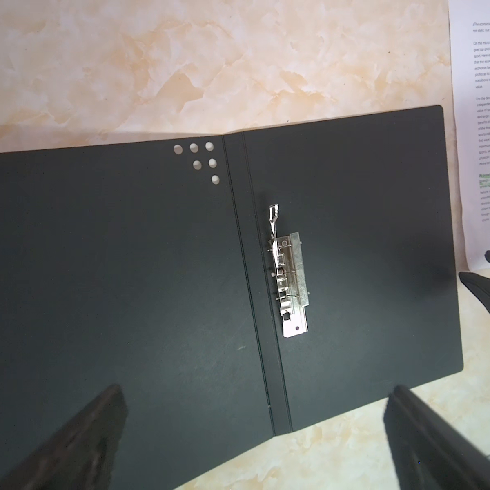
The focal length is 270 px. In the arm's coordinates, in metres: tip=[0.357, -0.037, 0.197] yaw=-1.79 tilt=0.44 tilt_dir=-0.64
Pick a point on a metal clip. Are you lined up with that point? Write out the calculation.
Metal clip: pixel (285, 246)
Spot straight below the gripper: (216, 287)
Error right in the image ≈ 0.070 m
Error up in the image ≈ 0.038 m
Image right, in the arm's axes = (cos(yaw), sin(yaw)) = (cos(-1.79), sin(-1.79)) = (-0.217, -0.976)
Image up, in the arm's axes = (-sin(yaw), cos(yaw)) = (0.976, -0.217)
Move = error right * image right + error up * image up = 0.070 * (-0.217, -0.976) + 0.038 * (0.976, -0.217) = (0.022, -0.077) m
Goal = tip + move = (0.357, -0.037) + (0.022, -0.077) = (0.379, -0.114) m
Length of the move = sqrt(0.022^2 + (-0.077)^2) = 0.080 m
Lined up (within 0.02 m)? 0.080 >= 0.02, so no
